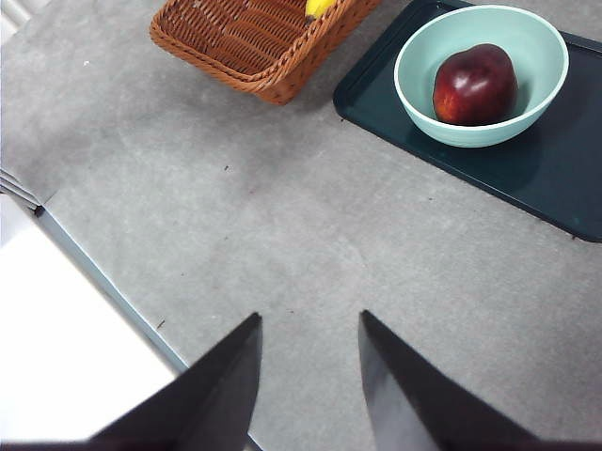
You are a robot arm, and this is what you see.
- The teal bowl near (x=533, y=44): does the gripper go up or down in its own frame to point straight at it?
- Move up.
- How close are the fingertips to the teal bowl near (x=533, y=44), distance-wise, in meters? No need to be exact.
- It measures 0.31 m.
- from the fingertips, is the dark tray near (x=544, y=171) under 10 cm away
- no
